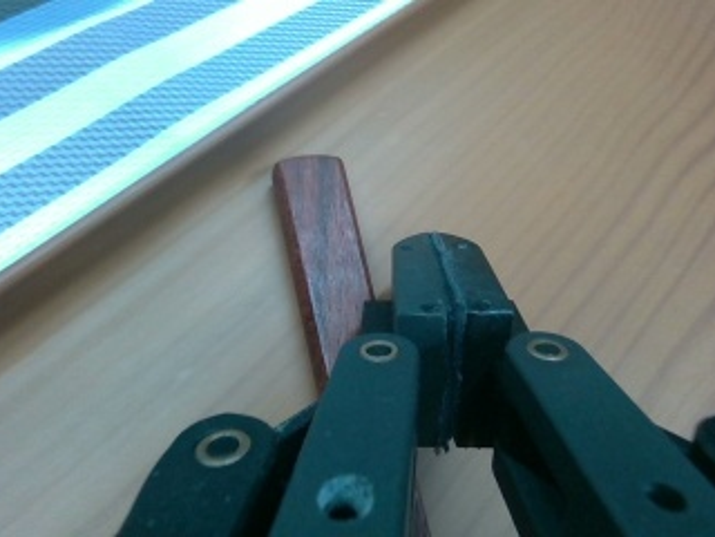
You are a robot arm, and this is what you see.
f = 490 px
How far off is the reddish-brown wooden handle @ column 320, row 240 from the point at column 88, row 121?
about 65 mm
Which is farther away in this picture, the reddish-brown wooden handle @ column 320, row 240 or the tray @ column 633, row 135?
the tray
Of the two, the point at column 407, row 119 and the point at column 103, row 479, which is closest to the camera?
the point at column 103, row 479
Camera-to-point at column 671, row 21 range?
about 180 mm
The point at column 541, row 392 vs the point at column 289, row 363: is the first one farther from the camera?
no
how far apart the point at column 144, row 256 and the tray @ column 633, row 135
about 148 mm
